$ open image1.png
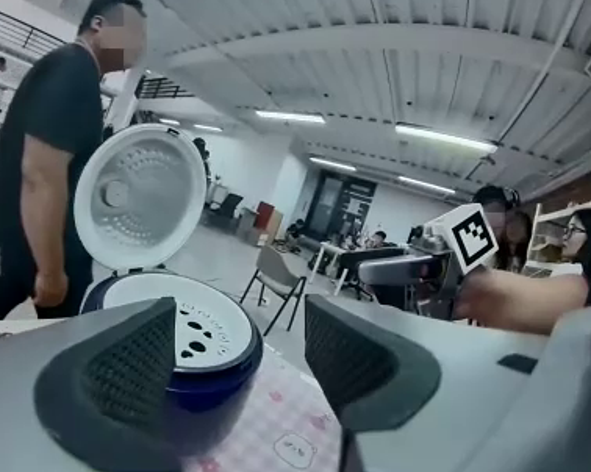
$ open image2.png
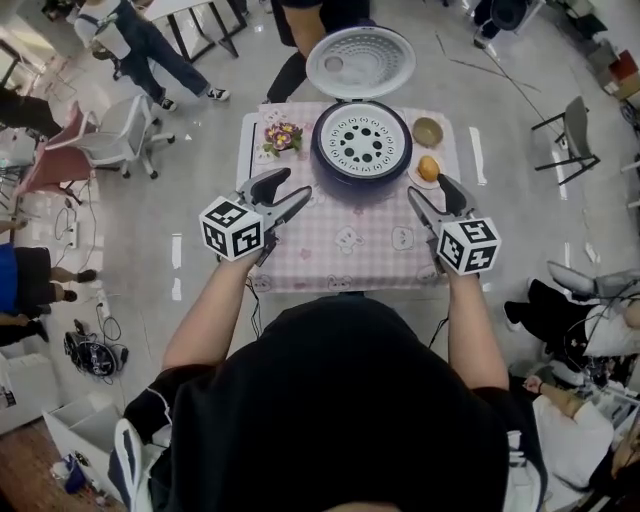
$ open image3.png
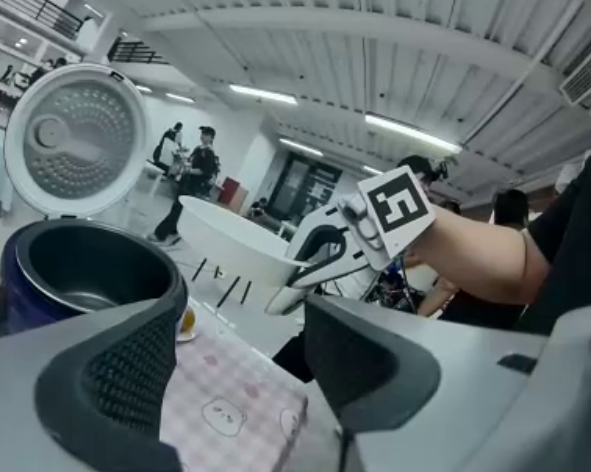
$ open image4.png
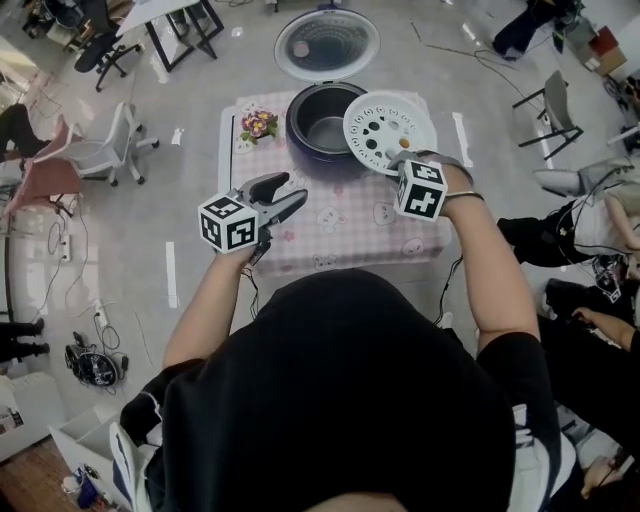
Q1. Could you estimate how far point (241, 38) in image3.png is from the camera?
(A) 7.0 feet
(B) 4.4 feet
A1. A

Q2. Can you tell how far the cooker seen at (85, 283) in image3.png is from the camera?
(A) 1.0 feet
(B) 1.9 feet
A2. A

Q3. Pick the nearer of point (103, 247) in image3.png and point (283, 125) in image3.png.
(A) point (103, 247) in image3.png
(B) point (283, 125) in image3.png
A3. A

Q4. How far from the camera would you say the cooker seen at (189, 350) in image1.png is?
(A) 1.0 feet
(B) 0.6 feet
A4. A

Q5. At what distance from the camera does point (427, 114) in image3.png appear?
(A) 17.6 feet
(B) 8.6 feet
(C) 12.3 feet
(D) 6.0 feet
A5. B

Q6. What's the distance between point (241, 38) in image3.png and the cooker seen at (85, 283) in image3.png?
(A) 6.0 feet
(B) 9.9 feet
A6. B

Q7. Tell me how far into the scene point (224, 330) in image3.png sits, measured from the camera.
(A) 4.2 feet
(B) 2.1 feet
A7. B

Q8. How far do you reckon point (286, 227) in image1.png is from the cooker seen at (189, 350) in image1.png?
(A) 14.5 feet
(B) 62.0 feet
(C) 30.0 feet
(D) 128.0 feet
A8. A

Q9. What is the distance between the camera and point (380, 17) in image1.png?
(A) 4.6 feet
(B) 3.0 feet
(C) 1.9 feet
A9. A

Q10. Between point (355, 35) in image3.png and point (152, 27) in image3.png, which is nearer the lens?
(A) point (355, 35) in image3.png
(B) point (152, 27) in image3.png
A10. A

